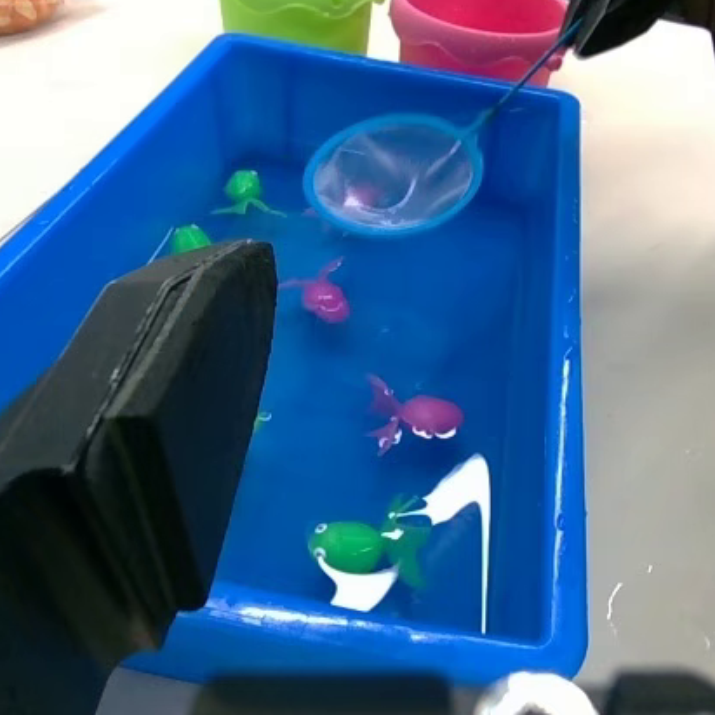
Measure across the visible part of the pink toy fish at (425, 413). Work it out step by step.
Real span ≈ 2.9 cm
Opposite edges: (381, 415), (461, 412)
Apparent span = √((461 − 381)² + (415 − 412)²) = 80 px
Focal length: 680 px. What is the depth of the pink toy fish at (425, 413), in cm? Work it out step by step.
Distance = focal length × real span ÷ apparent span = 680 × 2.9 ÷ 80 = 24.6 cm
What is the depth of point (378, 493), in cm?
22.1
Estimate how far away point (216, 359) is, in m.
0.07
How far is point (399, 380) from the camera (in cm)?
25.7
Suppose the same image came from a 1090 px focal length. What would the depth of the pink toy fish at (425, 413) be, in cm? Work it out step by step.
Distance = focal length × real span ÷ apparent span = 1090 × 2.9 ÷ 80 = 39.5 cm
